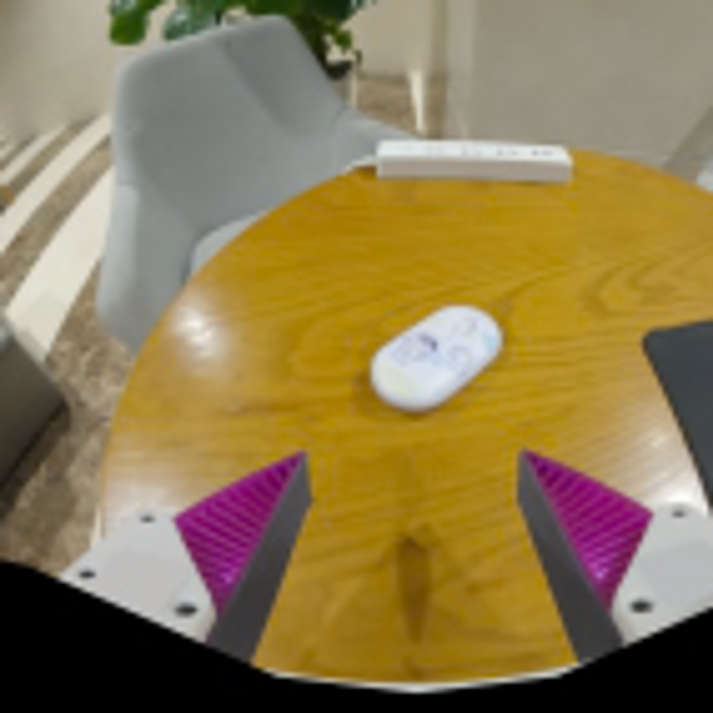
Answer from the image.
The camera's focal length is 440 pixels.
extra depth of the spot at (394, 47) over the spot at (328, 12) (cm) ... 178.2
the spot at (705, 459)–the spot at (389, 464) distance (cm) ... 23.0
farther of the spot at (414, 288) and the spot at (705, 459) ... spot at (414, 288)
